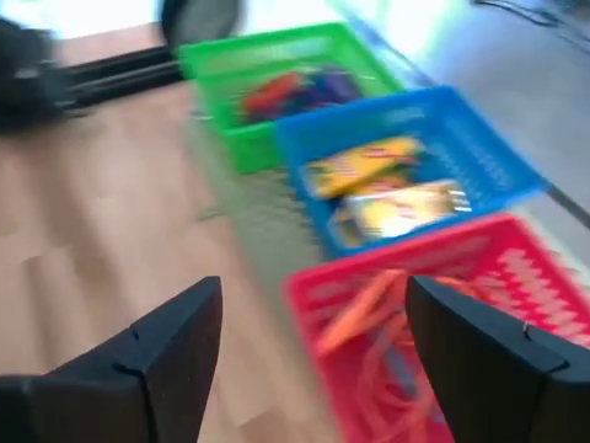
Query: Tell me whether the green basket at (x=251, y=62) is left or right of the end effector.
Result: left
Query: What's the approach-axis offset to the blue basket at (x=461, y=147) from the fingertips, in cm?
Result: 20.9 centimetres
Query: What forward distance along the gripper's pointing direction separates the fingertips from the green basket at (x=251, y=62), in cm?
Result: 27.4 centimetres
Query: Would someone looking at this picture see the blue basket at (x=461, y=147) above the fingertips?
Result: yes
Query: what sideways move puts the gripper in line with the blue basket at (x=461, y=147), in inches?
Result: 4.9 inches to the right
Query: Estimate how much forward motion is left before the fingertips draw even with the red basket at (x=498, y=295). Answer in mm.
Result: 120 millimetres
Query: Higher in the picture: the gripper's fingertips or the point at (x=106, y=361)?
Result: the gripper's fingertips
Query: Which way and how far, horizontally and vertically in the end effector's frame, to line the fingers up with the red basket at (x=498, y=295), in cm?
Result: 12.3 centimetres to the right, 7.6 centimetres down
